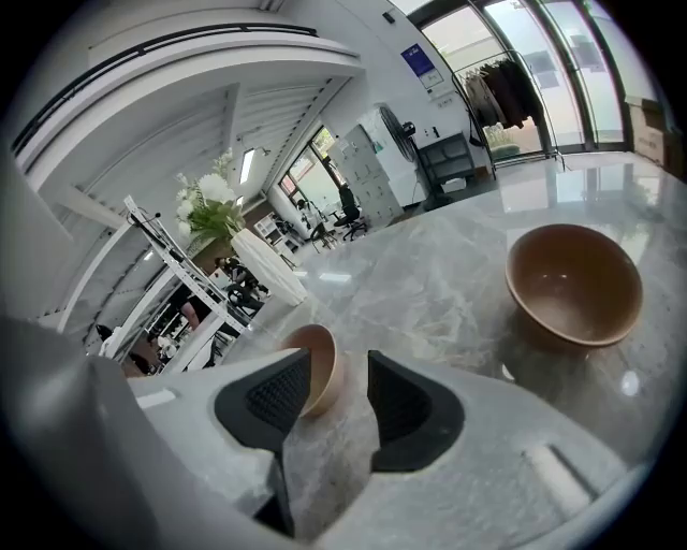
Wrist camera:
[request] How far is the point at column 353, row 358 from me, looking through this camera?
1) 39.9 cm 2) 9.1 cm 3) 19.1 cm
[reply] 3
[request] How much farther away does the point at column 325, row 212 sit than the point at column 375, row 122?
1) 475.2 cm 2) 232.3 cm
[reply] 2
[request] For this photo, is the point at column 352, row 336 or the point at column 238, row 351 closer to the camera?
1) the point at column 352, row 336 2) the point at column 238, row 351
[reply] 1
[request] What's the range from the camera to the point at column 292, row 171?
1) 1617.7 cm 2) 3016.6 cm 3) 465.2 cm 4) 867.5 cm
[reply] 3
[request] Depth reading at the point at column 339, row 403?
1) 15.2 cm 2) 7.2 cm 3) 3.4 cm 4) 1.6 cm
[reply] 1
